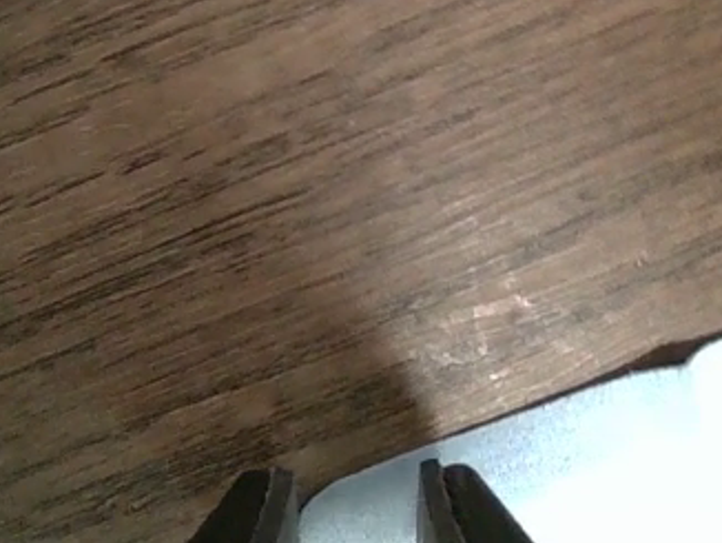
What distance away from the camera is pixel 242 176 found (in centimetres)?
8.6

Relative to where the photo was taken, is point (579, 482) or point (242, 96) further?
point (579, 482)

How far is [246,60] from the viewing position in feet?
0.269

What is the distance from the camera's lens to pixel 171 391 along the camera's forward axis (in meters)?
0.092

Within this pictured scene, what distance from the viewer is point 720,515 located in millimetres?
111

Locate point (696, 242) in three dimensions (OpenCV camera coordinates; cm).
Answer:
(3.8, -0.3, 9.8)

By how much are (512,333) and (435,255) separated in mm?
13

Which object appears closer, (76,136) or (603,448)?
(76,136)

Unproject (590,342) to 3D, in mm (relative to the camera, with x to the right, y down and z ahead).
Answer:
(26, 8, 99)

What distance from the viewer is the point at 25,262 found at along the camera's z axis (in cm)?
8.5

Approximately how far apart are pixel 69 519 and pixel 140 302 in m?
0.026

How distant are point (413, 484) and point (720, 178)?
0.160ft

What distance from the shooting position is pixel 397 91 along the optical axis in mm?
86

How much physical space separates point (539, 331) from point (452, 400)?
0.012 metres

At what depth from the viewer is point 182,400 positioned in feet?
0.303

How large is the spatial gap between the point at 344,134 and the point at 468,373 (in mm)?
31

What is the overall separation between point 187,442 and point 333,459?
1.6cm

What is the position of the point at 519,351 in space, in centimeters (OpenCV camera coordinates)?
(1.8, 0.9, 9.8)

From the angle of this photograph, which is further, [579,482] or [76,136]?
[579,482]

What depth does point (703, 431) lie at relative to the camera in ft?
0.349

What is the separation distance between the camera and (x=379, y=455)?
9.9 centimetres
